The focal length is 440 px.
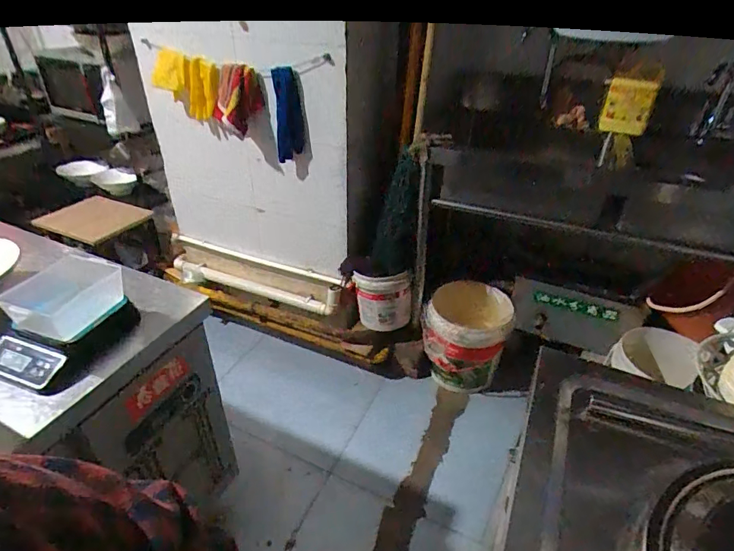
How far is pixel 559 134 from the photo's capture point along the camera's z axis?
5.046 ft

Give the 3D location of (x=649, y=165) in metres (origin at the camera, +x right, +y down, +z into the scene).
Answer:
(0.879, -0.342, 1.360)

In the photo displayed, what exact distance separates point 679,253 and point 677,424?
0.904 metres

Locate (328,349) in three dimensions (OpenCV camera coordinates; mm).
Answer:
(-155, 294, 1741)

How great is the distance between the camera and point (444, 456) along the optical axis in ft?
4.746

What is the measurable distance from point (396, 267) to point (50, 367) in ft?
3.262

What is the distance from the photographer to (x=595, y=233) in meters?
1.411

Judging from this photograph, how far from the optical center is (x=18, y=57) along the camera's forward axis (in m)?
2.079

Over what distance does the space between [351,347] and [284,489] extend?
0.548 metres

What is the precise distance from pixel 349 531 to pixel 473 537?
353mm

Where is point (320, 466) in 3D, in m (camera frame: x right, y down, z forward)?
(-0.153, 0.628, 1.435)

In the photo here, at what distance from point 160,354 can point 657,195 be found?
144.7 centimetres

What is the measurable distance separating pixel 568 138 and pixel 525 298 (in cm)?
59.0

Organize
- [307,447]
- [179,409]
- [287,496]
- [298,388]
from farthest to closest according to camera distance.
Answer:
[298,388] > [307,447] > [287,496] > [179,409]

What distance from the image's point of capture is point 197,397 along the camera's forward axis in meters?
0.985

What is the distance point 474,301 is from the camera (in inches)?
65.10

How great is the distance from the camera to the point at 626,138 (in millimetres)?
1424

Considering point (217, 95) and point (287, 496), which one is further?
point (217, 95)

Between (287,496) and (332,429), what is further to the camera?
(332,429)

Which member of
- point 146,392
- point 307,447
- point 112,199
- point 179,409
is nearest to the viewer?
point 146,392

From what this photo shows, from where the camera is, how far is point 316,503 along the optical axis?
134.3 cm

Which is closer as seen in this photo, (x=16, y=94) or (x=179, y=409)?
(x=179, y=409)

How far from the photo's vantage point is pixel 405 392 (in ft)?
5.371
